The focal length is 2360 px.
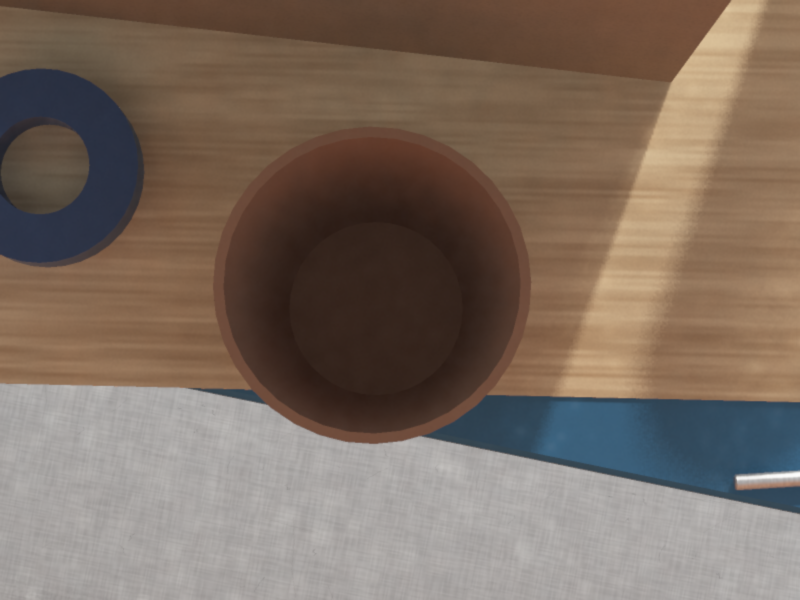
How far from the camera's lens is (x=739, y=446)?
78.5 centimetres

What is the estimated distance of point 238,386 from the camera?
78.5 cm

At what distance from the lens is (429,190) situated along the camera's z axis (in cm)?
72.2

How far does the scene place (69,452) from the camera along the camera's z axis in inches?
58.73

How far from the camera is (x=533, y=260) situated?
0.79 metres

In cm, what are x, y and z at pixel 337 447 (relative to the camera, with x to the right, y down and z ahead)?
(-3.9, 9.3, 149.2)

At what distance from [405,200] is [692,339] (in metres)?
0.11

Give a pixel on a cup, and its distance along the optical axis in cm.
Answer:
(372, 285), 78.3 cm

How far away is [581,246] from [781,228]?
6.7 centimetres

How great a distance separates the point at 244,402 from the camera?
4.901ft

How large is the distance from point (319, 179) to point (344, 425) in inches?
3.07

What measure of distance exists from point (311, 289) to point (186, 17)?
9.8cm

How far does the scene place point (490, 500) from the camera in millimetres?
1490

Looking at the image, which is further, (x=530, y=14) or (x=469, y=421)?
(x=469, y=421)

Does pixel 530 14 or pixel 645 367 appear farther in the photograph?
pixel 645 367

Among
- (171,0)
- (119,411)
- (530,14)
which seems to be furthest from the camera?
(119,411)

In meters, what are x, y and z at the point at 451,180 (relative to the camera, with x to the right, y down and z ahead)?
(0.015, -0.035, 0.695)

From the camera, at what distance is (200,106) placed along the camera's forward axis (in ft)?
2.60
